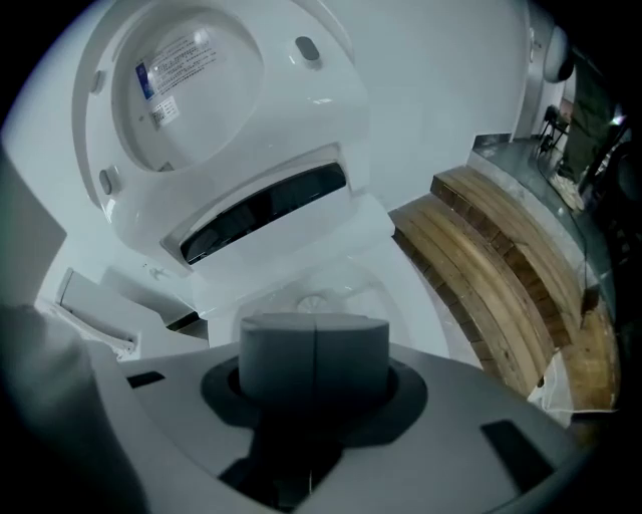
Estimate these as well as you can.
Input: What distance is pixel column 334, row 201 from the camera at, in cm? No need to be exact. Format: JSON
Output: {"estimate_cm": 22}
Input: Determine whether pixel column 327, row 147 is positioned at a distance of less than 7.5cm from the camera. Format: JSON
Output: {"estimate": false}
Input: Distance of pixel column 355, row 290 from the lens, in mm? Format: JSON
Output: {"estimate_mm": 335}
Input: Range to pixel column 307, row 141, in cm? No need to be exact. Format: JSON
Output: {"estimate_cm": 15}
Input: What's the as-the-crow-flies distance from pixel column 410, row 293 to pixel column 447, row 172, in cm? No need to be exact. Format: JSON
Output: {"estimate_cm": 85}
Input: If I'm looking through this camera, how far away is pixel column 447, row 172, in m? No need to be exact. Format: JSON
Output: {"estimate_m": 0.59}
